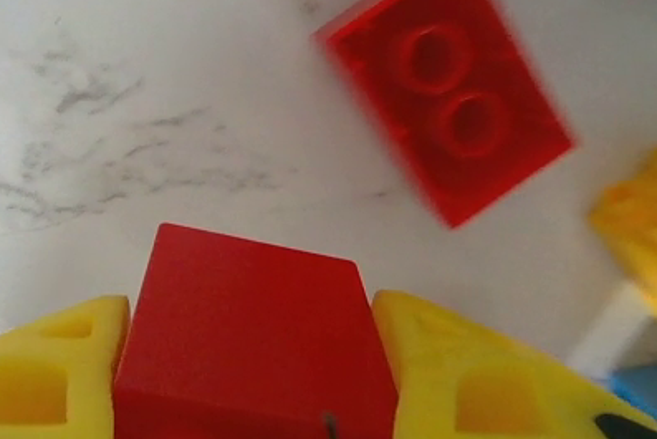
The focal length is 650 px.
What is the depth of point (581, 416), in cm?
6.1
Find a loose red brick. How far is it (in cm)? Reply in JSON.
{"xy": [445, 82], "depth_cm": 12.7}
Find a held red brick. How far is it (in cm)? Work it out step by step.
Pixel: (250, 381)
Edges: (118, 369), (396, 399)
Span in the image = sqrt((396 - 118)^2 + (399 - 369)^2) = 280 px
Physical span ≈ 2.9 cm
Distance from the camera = focal length * physical span / span in the image = 650 * 2.9 / 280 = 6.7 cm
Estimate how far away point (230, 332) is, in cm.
7.2
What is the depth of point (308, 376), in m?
0.070
